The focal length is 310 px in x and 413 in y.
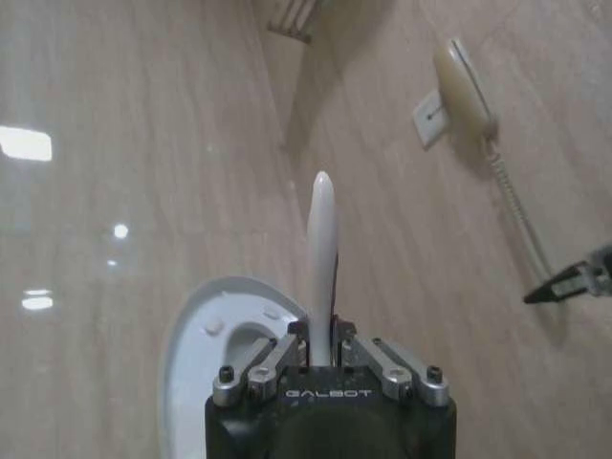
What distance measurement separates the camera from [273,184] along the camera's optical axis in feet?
4.216

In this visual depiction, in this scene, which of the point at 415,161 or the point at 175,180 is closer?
the point at 415,161

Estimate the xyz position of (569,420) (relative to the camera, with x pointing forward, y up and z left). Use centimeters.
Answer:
(62.6, -28.9, -53.4)

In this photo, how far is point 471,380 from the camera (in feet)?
2.541

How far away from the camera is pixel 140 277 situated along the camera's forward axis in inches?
33.90

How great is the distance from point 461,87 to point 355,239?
489 mm

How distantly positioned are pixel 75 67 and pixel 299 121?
2.528ft

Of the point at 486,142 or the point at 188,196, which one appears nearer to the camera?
the point at 486,142

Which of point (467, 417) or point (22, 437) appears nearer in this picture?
point (22, 437)

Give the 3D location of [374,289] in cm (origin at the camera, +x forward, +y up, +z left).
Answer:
(101.8, -14.2, -22.0)

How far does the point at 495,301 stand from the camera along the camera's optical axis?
73.3 cm

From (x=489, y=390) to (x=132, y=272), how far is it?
949 mm

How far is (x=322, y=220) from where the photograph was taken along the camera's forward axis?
0.645ft

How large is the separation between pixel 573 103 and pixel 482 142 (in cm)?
16.7

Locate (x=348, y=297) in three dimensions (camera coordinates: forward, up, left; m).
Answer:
(1.107, -0.177, -0.146)

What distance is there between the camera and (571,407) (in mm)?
623

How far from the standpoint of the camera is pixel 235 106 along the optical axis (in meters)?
1.308

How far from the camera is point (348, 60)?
110.2 centimetres

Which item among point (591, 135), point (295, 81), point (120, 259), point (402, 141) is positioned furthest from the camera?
point (295, 81)

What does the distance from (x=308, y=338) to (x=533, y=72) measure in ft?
2.472

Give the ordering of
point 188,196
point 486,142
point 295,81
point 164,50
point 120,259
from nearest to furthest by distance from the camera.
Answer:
point 486,142
point 120,259
point 188,196
point 164,50
point 295,81

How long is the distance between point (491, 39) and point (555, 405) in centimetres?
62.8

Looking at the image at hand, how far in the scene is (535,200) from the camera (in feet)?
2.189
